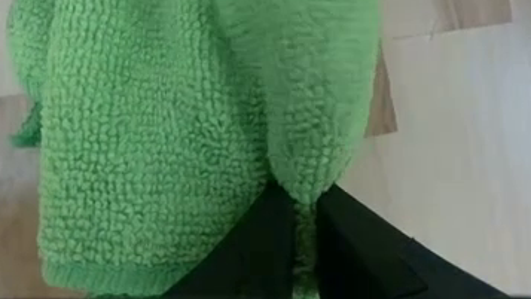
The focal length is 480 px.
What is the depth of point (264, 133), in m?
0.104
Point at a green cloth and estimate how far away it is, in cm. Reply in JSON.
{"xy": [195, 15], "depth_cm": 10.7}
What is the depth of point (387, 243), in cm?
7.4
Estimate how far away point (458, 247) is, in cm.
13.1
